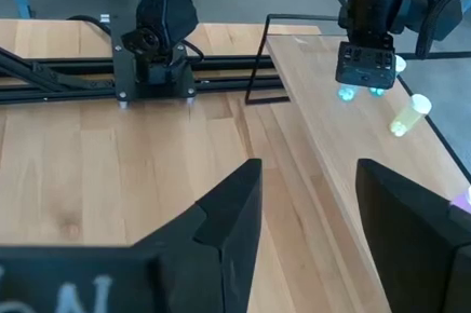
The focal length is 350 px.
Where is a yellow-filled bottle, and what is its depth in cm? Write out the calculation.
Position in the image: (417, 109)
Edge pixels: (392, 132), (426, 98)
Size in pixels = sqrt((426 - 392)**2 + (132 - 98)**2) = 48 px
Actual size ~ 6.4 cm
Depth = focal length * actual size / size in pixels = 350 * 6.4 / 48 = 46.7 cm
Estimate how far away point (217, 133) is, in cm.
57.8
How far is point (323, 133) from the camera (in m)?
0.442
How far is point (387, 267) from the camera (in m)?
0.082
